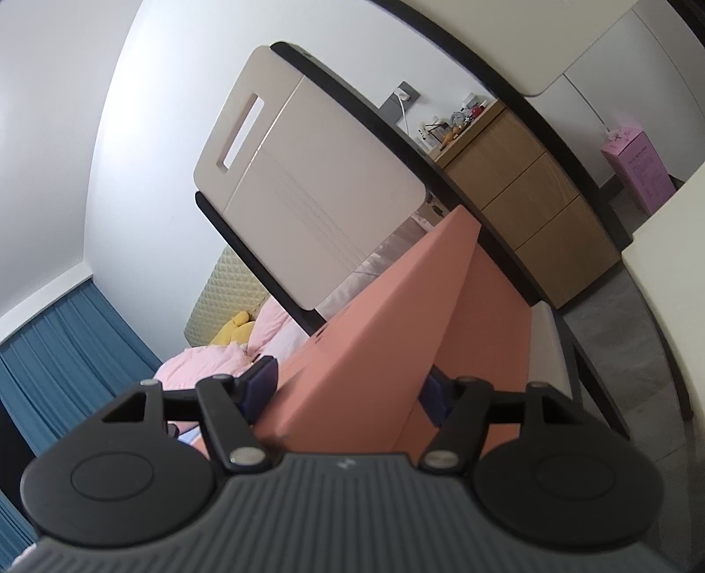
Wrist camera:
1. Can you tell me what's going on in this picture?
A tilted view of a bedroom shows a black gripper in front of a salmon-pink object resting on a pale chair, with a bed, blue curtains and a wooden cabinet behind.
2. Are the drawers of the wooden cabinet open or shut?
The drawers are shut.
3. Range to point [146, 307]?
about 2465 mm
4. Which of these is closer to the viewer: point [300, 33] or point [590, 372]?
point [590, 372]
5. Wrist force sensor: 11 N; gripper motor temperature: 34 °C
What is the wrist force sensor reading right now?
11 N
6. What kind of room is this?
It looks like a bedroom with a grey floor.
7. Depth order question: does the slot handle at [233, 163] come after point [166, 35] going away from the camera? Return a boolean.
false
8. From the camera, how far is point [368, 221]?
about 420 mm
